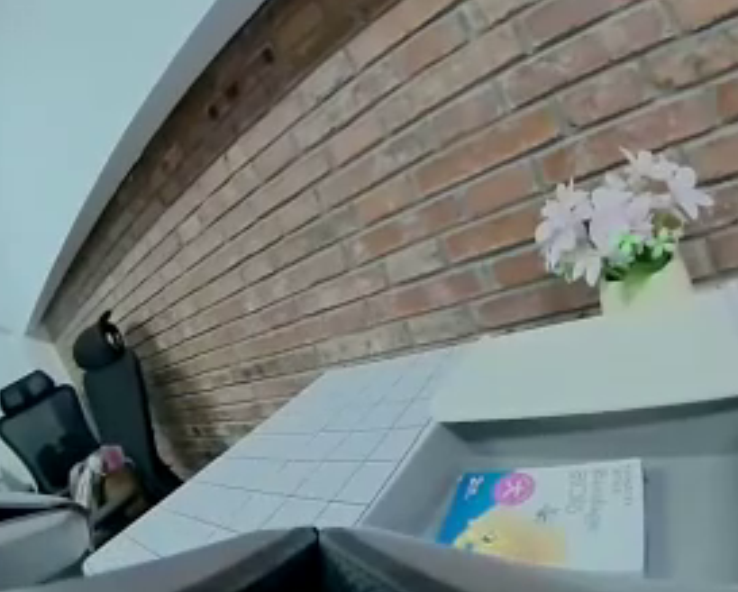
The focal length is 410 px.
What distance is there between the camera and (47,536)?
0.136 metres

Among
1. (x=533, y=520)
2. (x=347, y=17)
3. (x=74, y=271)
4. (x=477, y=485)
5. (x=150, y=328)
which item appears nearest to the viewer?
(x=533, y=520)

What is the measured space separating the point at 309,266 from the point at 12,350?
2578mm

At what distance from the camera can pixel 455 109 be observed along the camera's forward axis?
586 millimetres

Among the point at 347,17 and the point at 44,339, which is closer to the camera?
the point at 347,17

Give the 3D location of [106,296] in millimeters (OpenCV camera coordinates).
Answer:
(-1052, -17, 1452)

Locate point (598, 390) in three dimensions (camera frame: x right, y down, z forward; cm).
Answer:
(16.3, 6.3, 27.0)

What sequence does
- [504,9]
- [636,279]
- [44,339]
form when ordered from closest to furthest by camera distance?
1. [636,279]
2. [504,9]
3. [44,339]

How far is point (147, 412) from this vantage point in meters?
1.167

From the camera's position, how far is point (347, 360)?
34.11 inches

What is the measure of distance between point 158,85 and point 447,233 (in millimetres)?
617

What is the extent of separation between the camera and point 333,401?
0.690m

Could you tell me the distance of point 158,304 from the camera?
48.71 inches

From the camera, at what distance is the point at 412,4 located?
0.556 meters

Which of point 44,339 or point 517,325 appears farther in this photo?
point 44,339

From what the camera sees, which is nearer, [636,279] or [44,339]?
[636,279]

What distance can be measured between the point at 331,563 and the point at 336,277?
0.730 meters

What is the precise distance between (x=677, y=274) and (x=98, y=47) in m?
1.141

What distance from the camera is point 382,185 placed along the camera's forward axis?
69.0 centimetres

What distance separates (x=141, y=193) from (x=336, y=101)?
0.715m

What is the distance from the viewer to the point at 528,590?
68 mm

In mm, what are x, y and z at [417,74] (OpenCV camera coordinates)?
(79, -337, 596)

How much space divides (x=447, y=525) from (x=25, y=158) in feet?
5.657
